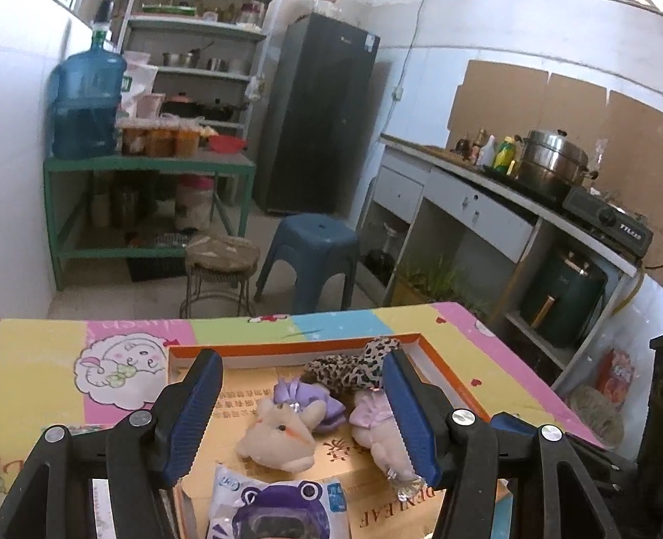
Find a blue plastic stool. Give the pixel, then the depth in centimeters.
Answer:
(310, 254), 107.7 centimeters

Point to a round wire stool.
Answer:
(221, 254)

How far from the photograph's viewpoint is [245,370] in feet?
0.990

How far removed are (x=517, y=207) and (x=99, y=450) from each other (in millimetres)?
1081

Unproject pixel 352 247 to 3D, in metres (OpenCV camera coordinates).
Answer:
(0.078, -0.082, 1.174)

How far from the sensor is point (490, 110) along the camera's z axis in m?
1.407

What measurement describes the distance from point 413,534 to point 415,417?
200 millimetres

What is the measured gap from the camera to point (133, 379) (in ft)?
0.804

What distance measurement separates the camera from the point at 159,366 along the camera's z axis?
271mm

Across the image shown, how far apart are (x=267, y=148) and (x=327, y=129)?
46.0 centimetres

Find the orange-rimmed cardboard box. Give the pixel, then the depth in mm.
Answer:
(291, 350), 318 mm

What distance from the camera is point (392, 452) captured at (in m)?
0.212

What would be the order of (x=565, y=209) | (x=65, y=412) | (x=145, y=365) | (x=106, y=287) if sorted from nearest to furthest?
(x=65, y=412), (x=145, y=365), (x=565, y=209), (x=106, y=287)

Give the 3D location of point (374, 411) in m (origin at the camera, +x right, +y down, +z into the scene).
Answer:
(0.039, 0.123, 0.254)

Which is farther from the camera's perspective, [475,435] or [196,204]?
[196,204]

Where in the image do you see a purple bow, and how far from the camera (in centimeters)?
(333,410), 25.4 centimeters

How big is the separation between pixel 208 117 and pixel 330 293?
4.944ft

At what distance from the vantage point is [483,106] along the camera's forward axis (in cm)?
144.2

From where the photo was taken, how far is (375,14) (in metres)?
2.124

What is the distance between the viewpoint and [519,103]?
4.106 feet

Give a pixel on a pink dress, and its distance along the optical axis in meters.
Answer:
[375,430], 0.236 meters

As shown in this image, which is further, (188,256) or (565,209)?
(188,256)
